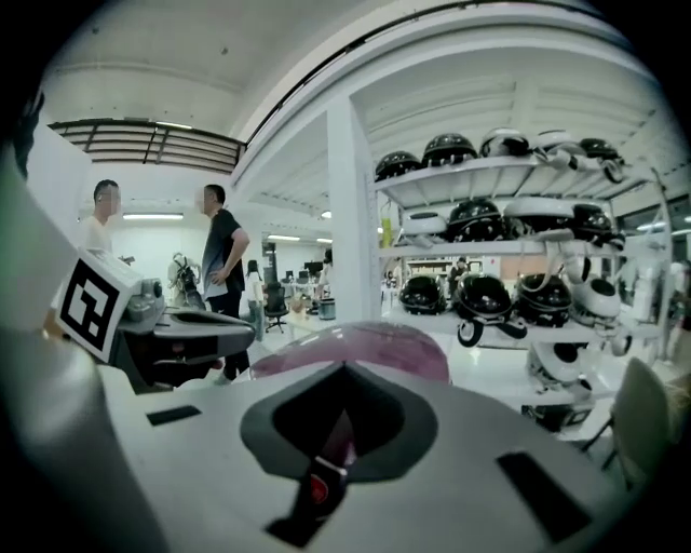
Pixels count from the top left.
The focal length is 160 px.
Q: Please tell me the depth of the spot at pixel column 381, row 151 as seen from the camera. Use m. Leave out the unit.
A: 1.862
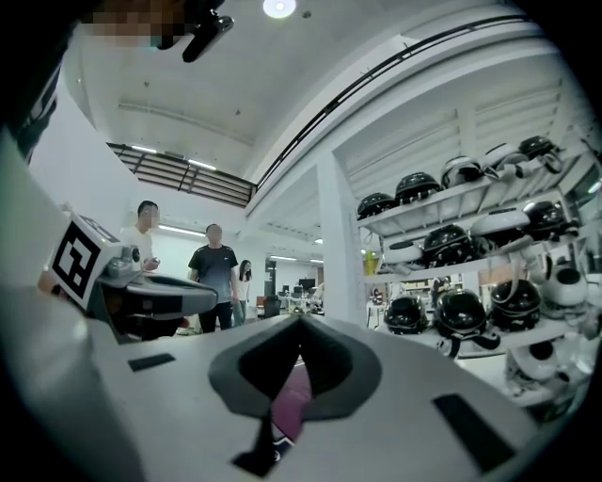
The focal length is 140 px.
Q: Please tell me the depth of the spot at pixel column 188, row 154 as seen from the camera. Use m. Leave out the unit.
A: 4.167
